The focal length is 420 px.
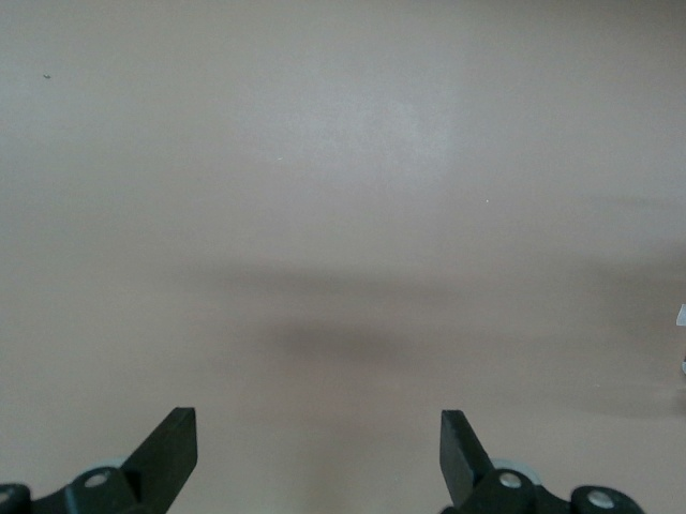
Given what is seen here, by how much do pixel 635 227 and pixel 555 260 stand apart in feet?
0.36

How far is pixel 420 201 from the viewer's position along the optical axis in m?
0.54

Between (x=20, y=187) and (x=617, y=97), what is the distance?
2.573ft

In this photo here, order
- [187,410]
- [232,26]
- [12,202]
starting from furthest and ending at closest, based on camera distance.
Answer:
[12,202] > [232,26] > [187,410]

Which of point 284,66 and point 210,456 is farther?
point 210,456

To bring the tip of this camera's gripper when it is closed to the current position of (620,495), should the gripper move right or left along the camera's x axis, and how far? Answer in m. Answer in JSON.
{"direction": "right", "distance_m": 0.075}

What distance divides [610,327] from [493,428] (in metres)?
0.22

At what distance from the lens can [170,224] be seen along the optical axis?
55.5 cm

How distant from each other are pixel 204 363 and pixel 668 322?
0.65 metres

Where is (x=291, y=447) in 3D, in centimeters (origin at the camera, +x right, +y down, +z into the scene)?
(-8.1, 27.3, 60.8)

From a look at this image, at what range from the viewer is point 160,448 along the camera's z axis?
4.82 inches

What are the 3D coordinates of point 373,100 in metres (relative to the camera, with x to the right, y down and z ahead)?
(0.034, -0.204, 0.523)

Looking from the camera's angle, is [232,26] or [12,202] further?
[12,202]

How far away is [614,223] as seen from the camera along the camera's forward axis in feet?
1.78

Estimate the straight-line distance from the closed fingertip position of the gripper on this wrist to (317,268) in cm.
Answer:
40.2

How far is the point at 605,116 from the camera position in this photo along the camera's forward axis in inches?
20.51

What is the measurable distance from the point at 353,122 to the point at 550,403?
47.7 centimetres

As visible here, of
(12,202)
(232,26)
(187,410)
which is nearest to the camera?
(187,410)

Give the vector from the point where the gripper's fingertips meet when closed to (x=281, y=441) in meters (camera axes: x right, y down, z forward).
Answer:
(-0.085, 0.202, 0.443)

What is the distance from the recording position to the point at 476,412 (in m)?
0.59

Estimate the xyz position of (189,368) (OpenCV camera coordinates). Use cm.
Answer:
(-22.4, 15.3, 59.0)

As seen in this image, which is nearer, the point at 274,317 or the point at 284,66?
the point at 284,66

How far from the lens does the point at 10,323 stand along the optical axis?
22.96 inches

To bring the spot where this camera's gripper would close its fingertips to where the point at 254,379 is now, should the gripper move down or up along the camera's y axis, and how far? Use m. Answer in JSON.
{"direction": "down", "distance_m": 0.106}

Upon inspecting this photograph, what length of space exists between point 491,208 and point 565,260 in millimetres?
125

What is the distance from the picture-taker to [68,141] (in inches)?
21.21

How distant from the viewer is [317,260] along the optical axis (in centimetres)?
56.0
